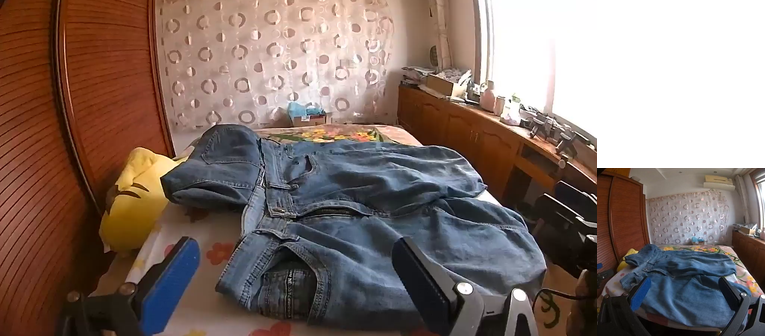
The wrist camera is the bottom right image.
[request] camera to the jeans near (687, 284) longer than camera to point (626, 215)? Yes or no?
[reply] no
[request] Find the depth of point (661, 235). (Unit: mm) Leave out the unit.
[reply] 2297
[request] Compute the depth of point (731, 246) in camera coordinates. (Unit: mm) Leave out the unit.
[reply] 1922
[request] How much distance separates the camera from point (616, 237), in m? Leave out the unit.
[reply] 0.759
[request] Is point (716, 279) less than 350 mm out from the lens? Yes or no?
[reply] yes
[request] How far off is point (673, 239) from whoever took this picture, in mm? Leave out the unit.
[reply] 2279
